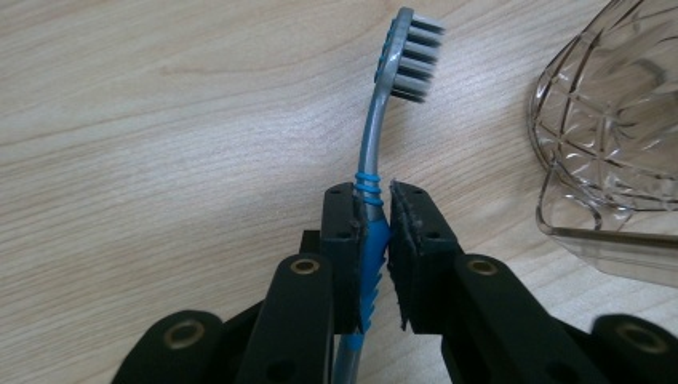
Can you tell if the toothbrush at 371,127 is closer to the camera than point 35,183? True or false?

True.

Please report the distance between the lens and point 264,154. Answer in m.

0.133 m.

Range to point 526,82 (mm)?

141 mm.

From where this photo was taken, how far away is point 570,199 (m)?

0.130 m.

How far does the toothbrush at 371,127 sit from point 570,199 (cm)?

8.9 cm.

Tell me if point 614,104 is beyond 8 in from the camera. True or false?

False.

